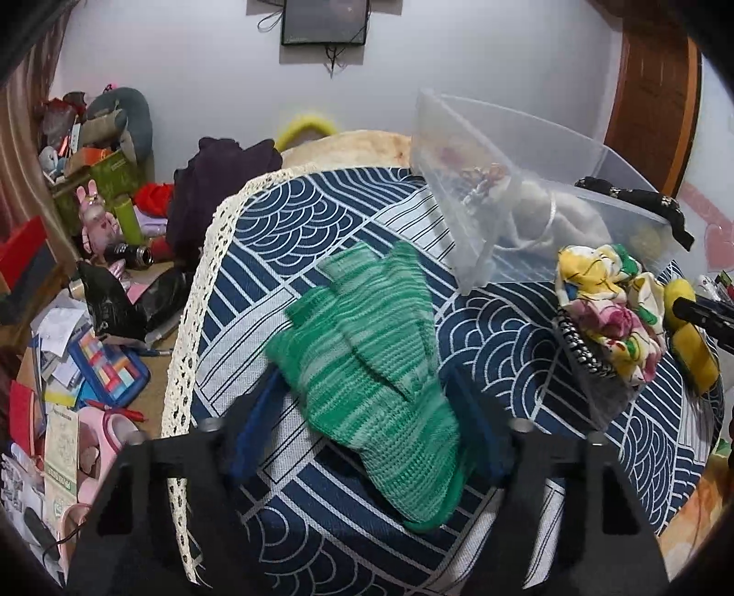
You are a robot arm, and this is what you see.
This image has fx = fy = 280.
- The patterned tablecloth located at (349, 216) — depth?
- 0.187 m
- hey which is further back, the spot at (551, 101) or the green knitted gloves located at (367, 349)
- the spot at (551, 101)
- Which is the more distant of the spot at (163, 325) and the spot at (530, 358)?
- the spot at (163, 325)
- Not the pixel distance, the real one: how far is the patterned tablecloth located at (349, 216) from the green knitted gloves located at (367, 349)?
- 0.119 m
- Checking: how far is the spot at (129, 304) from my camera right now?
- 0.406 m
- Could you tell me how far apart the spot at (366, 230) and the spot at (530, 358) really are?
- 0.125 m
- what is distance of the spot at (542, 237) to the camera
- 0.122 m
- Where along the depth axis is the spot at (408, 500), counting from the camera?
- 0.078 m
